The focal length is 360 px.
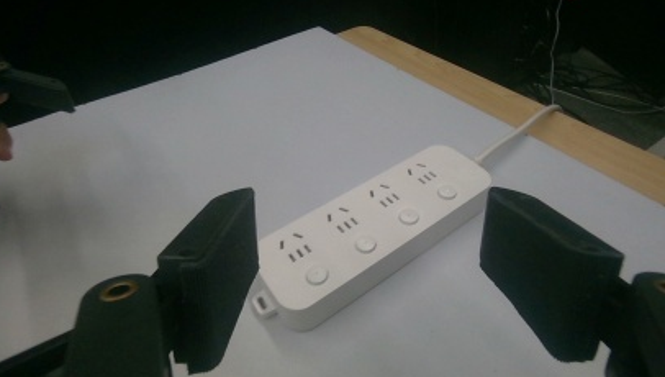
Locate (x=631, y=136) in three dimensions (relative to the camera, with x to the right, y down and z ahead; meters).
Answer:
(1.199, -0.207, 1.419)

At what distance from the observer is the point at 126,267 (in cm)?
28.5

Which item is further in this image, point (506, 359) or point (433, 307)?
point (433, 307)

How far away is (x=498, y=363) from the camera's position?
224 mm

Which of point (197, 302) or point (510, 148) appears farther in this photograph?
point (510, 148)

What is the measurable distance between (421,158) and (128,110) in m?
0.370

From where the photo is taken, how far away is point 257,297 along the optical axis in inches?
9.99

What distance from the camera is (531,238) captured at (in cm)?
8.1

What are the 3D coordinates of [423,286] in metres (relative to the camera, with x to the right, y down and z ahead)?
(0.068, 0.072, 0.264)

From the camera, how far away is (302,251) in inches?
9.95

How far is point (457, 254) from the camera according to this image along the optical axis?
28.1cm

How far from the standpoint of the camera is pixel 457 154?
0.316 m

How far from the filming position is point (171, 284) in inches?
2.58

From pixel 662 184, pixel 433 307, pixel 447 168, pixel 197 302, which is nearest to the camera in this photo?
pixel 197 302

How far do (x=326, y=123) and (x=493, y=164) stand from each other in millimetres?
185

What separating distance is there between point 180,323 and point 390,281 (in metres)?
0.218

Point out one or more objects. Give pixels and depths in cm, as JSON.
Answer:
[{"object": "strip", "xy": [374, 230], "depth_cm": 26.3}]
